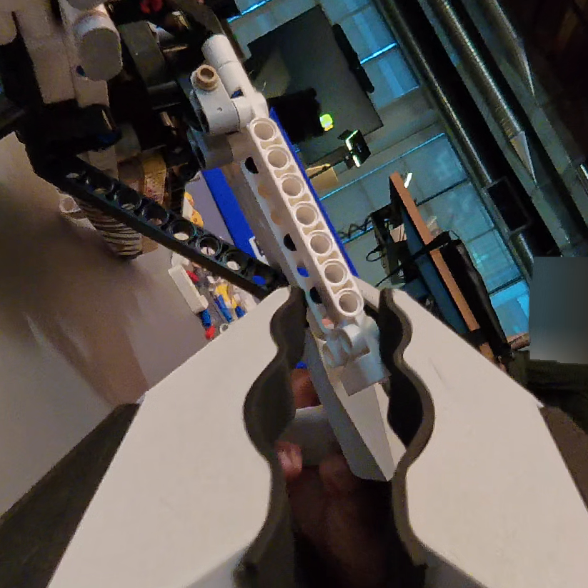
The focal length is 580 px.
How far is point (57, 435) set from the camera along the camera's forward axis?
172 millimetres

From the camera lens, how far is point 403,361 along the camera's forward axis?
0.101 metres

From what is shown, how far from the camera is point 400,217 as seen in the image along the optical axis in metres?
2.091

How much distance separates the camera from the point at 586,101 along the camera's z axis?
4.718m

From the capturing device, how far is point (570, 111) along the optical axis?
480.4cm

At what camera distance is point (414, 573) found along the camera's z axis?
68 mm

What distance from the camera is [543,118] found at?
15.863ft

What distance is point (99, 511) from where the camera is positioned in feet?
0.249

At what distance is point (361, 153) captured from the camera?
4.369 m
